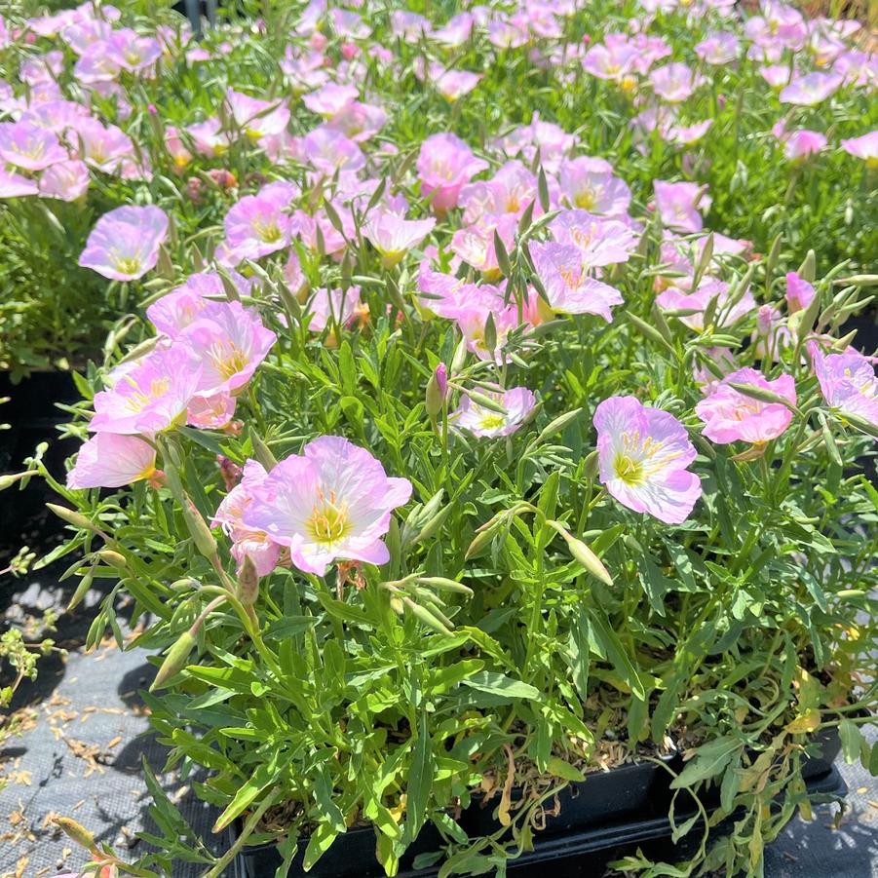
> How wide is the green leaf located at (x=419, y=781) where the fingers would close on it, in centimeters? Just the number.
0.8
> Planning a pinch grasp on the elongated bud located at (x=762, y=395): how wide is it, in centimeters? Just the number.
0.5
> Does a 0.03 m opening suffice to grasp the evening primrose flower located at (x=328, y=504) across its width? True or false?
False
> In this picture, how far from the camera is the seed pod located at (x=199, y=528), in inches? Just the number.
16.2
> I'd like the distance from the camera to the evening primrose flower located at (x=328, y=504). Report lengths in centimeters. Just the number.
42.9
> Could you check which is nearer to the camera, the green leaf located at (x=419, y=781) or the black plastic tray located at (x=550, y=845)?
green leaf
